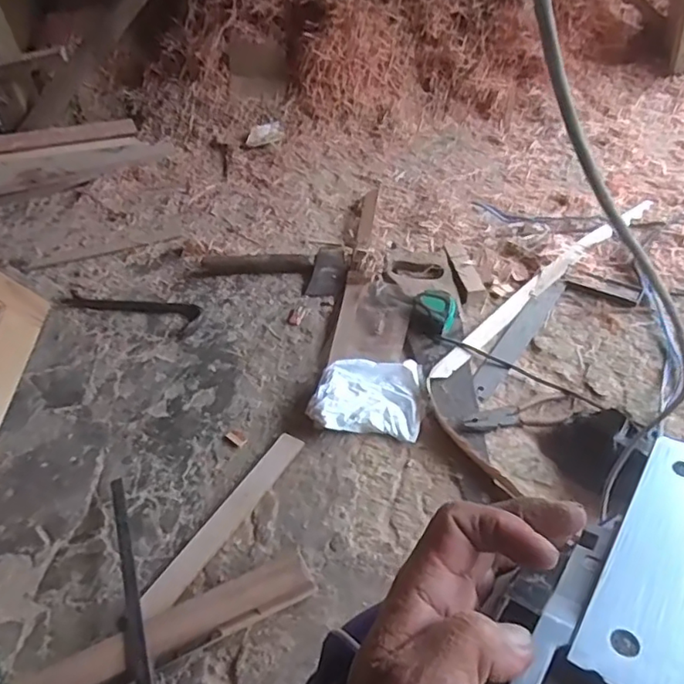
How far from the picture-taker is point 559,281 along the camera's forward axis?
3.278ft

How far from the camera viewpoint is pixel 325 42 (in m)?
1.447

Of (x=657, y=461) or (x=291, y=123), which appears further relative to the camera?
(x=291, y=123)

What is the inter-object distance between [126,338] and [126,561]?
0.442 meters

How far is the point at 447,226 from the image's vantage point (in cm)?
114.1

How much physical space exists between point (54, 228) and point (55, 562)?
874 mm

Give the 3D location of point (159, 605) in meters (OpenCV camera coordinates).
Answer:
(-0.214, 0.309, 0.667)

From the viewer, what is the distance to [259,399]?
87.4 cm

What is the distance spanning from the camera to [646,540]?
272mm

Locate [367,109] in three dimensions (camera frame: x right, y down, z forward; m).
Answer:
(0.066, -0.610, 1.490)

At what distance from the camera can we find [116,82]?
5.331 ft

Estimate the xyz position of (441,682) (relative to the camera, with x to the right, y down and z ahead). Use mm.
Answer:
(36, 122, 203)

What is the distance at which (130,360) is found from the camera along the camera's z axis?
96.3 centimetres

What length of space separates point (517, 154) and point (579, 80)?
346 mm

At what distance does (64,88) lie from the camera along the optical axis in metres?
1.491

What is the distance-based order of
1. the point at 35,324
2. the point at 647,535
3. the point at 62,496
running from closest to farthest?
the point at 647,535 < the point at 62,496 < the point at 35,324

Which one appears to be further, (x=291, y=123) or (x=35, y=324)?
(x=291, y=123)

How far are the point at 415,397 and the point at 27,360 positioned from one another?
657 millimetres

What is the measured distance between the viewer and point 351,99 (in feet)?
4.864

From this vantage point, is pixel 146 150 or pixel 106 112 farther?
pixel 106 112

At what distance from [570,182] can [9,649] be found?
126.5 centimetres

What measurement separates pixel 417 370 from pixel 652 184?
730 mm

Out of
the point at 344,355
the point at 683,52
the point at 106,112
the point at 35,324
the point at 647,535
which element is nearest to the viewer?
the point at 647,535
